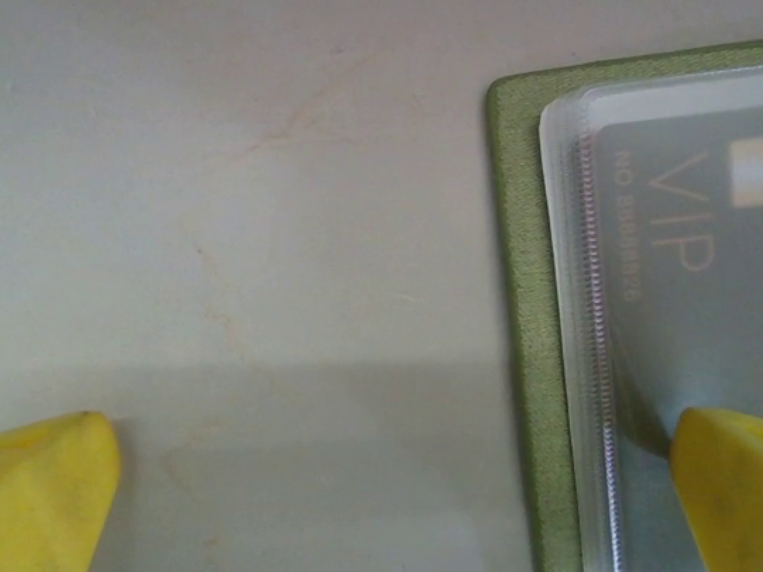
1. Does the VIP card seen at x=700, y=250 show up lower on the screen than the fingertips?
no
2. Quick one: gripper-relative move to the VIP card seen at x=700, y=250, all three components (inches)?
2.1 to the right / 1.1 up / 0.6 forward
